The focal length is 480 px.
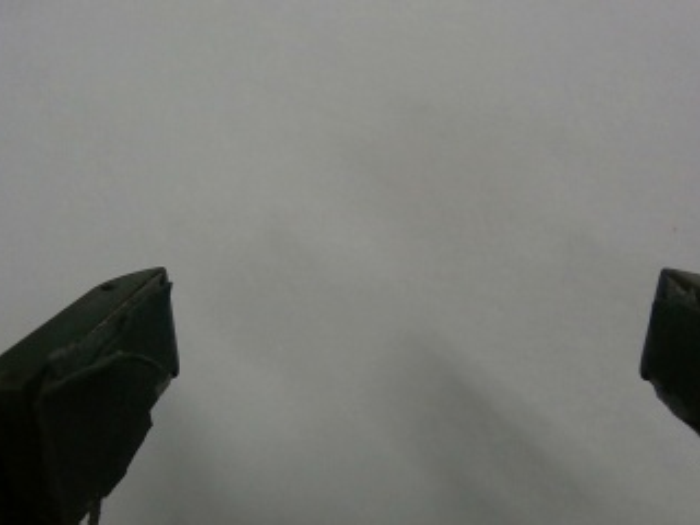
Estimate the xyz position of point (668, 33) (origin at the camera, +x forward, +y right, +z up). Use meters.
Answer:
(0.197, 0.135, 0.097)

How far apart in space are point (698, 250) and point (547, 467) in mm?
90

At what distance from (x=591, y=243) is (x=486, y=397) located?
65mm

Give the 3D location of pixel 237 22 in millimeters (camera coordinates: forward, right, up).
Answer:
(219, -52, 110)

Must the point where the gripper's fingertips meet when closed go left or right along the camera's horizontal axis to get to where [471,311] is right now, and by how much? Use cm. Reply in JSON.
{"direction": "right", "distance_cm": 2.8}

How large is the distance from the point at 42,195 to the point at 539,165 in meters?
0.191

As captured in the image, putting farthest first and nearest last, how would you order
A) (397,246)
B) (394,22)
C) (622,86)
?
(394,22)
(622,86)
(397,246)

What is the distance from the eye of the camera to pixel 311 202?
177mm

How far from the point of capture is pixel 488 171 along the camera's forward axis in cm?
17.6

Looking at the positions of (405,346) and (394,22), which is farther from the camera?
(394,22)

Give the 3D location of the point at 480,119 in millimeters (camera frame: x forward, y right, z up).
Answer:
(186, 51, 57)

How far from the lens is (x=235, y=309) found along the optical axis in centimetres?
16.2

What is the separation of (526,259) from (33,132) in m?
0.203

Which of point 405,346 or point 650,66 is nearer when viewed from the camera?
point 405,346

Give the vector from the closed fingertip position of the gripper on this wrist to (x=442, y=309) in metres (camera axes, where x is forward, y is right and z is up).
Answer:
(0.045, 0.019, -0.009)

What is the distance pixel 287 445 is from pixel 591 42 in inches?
7.87

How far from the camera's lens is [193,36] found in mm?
217

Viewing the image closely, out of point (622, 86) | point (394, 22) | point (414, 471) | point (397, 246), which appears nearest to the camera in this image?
point (414, 471)

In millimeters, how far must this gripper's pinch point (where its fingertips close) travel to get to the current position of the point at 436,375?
49

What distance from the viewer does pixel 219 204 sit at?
0.179 meters

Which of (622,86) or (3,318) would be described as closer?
(3,318)

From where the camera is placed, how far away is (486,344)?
0.151m

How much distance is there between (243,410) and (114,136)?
125 mm

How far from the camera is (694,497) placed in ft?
0.429

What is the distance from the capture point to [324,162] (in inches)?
7.22

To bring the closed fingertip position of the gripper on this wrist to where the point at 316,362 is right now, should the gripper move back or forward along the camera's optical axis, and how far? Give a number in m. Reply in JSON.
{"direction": "forward", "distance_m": 0.041}

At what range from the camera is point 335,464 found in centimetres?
14.1
